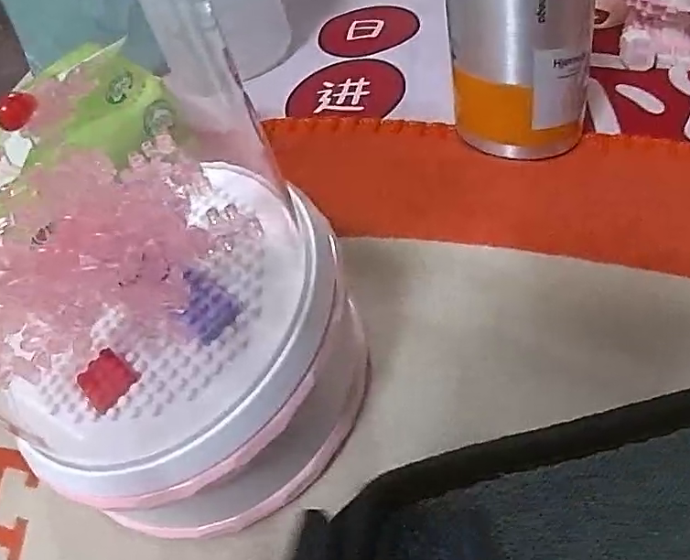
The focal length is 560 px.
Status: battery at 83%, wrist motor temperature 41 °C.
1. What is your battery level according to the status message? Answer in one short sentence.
My battery is at 83%.
2. How far apart, point to point, are point x=1, y=159 and the metal can located at x=522, y=5 in centimeters?
Approximately 15.5 cm
3. Find out if point x=536, y=353 is farther than 27 cm from the camera
No
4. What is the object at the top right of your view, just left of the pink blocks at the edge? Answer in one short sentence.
It is a silver metal can with an orange band around its lower part.
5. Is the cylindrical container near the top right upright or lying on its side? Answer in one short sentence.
It is standing upright.
6. Nearer to camera: the metal can located at x=522, y=5, or point x=1, y=159?
Point x=1, y=159
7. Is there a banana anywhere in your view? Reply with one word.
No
